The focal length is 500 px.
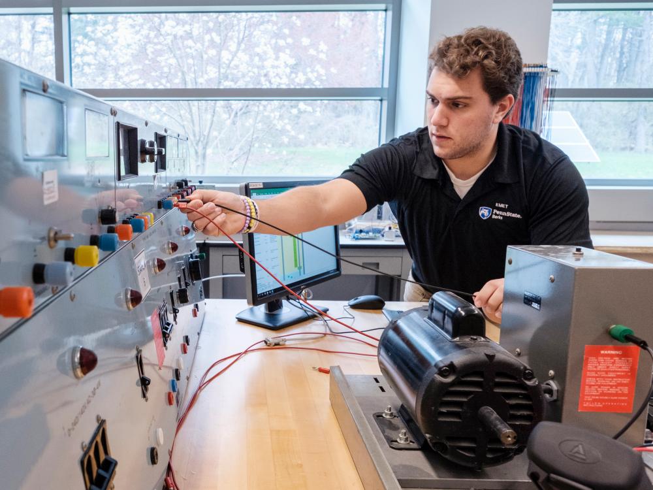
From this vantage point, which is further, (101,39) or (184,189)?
(101,39)

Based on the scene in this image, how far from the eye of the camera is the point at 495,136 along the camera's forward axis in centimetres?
167

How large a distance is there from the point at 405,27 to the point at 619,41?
1.48 metres

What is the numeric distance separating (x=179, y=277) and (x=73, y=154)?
649mm

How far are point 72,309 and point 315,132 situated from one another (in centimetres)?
306

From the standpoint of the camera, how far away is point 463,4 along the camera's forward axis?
2.80m

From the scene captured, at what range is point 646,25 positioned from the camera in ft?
11.0

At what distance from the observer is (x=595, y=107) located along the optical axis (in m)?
3.46

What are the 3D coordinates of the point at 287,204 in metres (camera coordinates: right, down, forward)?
(-0.11, -0.11, 1.40)

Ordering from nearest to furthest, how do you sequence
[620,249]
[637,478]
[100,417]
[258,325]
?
[637,478] < [100,417] < [258,325] < [620,249]

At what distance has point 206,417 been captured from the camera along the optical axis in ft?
3.35

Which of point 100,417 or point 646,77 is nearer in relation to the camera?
point 100,417

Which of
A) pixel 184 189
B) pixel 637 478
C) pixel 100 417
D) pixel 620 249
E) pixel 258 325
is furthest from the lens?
pixel 620 249

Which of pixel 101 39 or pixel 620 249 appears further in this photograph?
pixel 101 39

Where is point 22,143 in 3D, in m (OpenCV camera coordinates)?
(-0.25, -0.08, 0.41)

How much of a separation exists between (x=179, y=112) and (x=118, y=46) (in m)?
0.56

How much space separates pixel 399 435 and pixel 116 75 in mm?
3222

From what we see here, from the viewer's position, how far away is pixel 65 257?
48 centimetres

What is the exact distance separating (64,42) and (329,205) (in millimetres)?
2721

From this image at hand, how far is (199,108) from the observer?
11.0 feet

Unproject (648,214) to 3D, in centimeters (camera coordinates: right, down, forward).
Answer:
(214, -20, 335)

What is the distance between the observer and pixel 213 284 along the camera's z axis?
2850 mm

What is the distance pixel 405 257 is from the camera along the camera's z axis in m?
2.73
